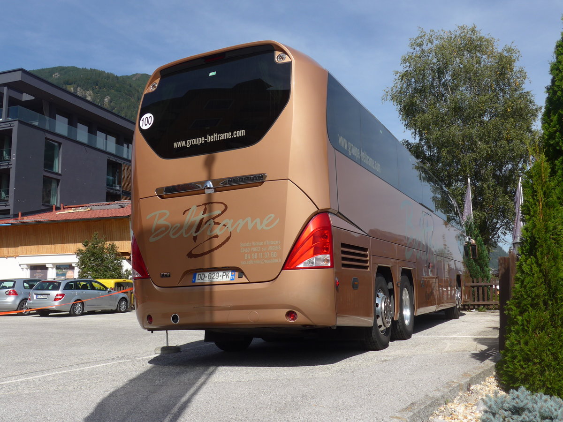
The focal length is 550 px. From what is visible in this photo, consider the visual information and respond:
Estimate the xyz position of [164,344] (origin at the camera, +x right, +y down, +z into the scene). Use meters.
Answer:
(-2.31, 2.64, 10.94)

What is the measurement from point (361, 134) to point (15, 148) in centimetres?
3556

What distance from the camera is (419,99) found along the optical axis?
116ft

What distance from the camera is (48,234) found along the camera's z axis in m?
37.6

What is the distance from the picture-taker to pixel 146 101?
7906 mm

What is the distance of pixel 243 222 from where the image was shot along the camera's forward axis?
678cm

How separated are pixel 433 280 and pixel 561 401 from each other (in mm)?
8514

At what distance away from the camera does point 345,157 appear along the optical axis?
753cm

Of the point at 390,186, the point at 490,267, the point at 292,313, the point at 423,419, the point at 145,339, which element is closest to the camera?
the point at 423,419

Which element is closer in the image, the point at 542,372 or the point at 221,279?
the point at 542,372

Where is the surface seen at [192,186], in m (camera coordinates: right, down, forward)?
(-1.14, -0.32, 7.12)

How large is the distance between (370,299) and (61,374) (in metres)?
4.19

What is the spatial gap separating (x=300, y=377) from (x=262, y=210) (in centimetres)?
198

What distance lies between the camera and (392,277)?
9.23m

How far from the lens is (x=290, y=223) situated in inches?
258

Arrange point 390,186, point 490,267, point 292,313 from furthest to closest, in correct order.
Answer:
point 490,267 > point 390,186 > point 292,313

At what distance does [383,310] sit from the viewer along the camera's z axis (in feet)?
28.3

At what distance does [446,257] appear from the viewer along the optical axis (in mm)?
14867

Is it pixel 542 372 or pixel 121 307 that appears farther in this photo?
pixel 121 307

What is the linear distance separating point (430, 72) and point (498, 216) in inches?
397

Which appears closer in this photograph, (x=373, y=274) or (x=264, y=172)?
(x=264, y=172)

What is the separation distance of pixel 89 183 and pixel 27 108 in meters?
7.53

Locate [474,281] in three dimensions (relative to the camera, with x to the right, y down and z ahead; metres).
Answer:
(8.02, 2.91, 23.03)
